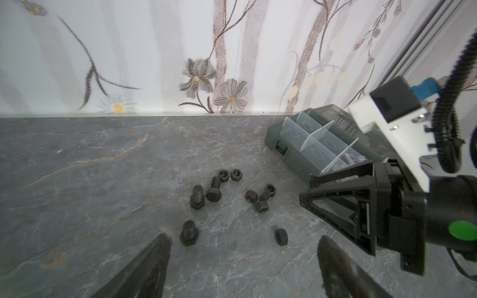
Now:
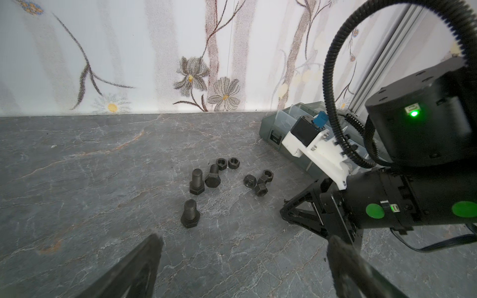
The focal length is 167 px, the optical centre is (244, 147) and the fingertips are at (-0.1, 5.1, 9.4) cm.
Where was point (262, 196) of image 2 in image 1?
[263, 213]
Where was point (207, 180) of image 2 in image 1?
[207, 195]
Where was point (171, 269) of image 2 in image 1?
[168, 289]
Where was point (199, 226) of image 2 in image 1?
[197, 245]
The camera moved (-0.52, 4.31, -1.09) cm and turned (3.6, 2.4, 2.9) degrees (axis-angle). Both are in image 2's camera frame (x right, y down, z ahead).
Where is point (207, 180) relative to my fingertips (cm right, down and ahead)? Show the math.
Match in image 1: (207, 195)
Lens distortion: small
Without the rotation = (207, 195) rotated by (-3.6, -2.4, -2.9) degrees = (202, 209)
Disparity in y = 209 - 180 = 29 px
Pixels from centre = 209 - 147 = 62 px
Depth = (focal length · move down - pixels from centre · move ahead) / disparity = (167 · 4.31 - 62 · (-1.09)) / 29 = (719.77 - (-67.58)) / 29 = 787.35 / 29 = 27.2 cm
Right of the camera ≈ -6.0 cm
Down from the camera ≈ 5.1 cm
Offset = (right, down, depth) - fingertips = (-6.0, 5.1, 27.2) - (-0.1, 5.1, 9.4) = (-5.9, 0.0, 17.8) cm
Between the fingers? no
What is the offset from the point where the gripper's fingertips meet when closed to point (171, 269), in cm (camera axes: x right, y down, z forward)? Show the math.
Match in image 1: (168, 289)
Lens distortion: small
Without the rotation = (168, 289) rotated by (-3.6, -2.4, -2.9) degrees = (163, 316)
Disparity in y = 316 - 269 = 47 px
Pixels from centre = 316 - 147 = 169 px
Depth = (focal length · move down - pixels from centre · move ahead) / disparity = (167 · 4.31 - 169 · (-1.09)) / 47 = (719.77 - (-184.21)) / 47 = 903.98 / 47 = 19.2 cm
Right of the camera ≈ -8.4 cm
Down from the camera ≈ 13.2 cm
Offset = (right, down, depth) - fingertips = (-8.4, 13.2, 19.2) - (-0.1, 5.1, 9.4) = (-8.3, 8.1, 9.8) cm
Between the fingers? no
